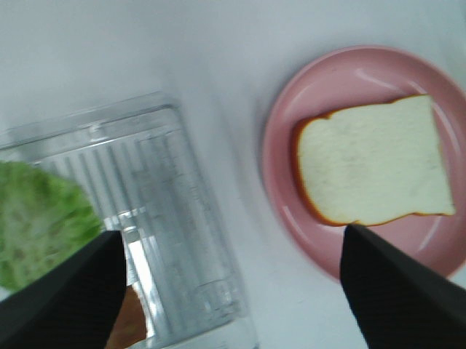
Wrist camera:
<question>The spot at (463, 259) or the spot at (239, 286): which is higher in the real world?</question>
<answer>spot at (463, 259)</answer>
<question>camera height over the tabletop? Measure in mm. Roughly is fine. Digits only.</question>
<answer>303</answer>
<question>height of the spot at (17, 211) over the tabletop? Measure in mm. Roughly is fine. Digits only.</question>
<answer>43</answer>
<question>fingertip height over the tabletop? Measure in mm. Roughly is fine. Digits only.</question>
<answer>182</answer>
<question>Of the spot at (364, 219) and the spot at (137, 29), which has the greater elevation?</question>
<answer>spot at (364, 219)</answer>
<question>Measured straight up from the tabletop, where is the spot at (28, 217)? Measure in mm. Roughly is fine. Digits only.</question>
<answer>30</answer>
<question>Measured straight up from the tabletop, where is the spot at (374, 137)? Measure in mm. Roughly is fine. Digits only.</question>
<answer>29</answer>
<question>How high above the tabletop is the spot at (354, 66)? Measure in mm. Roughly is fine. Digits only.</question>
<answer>15</answer>
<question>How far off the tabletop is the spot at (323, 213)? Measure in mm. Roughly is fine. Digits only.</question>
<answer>23</answer>
